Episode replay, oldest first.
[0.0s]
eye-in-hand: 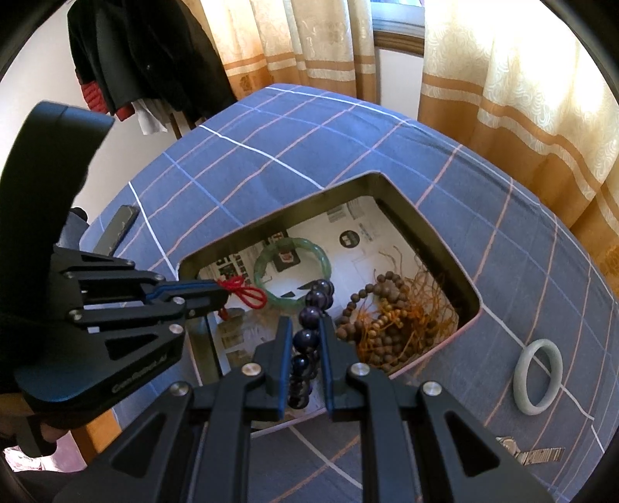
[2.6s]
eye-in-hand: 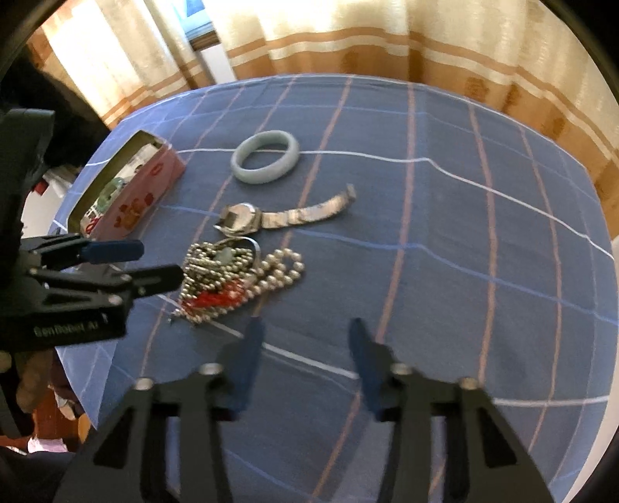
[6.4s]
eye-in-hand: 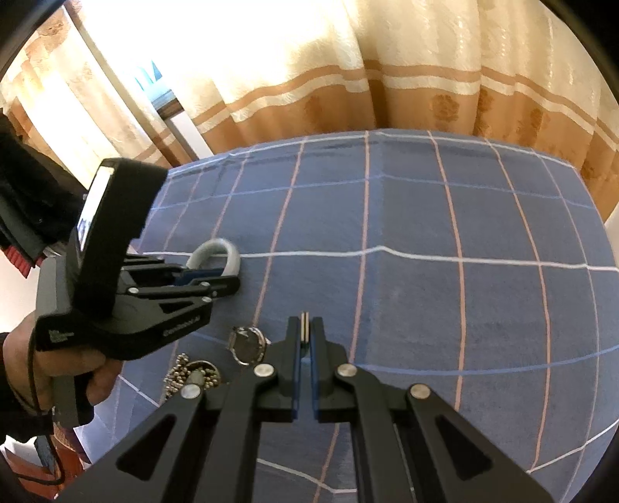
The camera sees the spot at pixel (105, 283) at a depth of 3.4 inches.
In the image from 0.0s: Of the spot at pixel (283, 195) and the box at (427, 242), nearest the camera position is the box at (427, 242).
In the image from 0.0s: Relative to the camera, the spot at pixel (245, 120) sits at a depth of 14.2 inches.
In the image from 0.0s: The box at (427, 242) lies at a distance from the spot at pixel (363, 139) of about 7.3 inches.
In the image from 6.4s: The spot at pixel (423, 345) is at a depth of 5.8 inches.
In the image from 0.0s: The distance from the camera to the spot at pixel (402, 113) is 25.2 inches.
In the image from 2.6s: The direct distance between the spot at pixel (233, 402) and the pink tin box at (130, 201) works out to 10.5 inches.
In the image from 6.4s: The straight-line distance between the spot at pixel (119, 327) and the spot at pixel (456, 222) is 10.2 inches.
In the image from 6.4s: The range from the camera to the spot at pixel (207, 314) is 5.9 inches.
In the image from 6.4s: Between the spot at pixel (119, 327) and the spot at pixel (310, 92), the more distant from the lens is the spot at pixel (310, 92).
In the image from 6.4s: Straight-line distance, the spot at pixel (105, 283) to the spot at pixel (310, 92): 26.4 inches.
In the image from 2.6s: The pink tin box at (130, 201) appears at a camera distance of 8.7 inches.
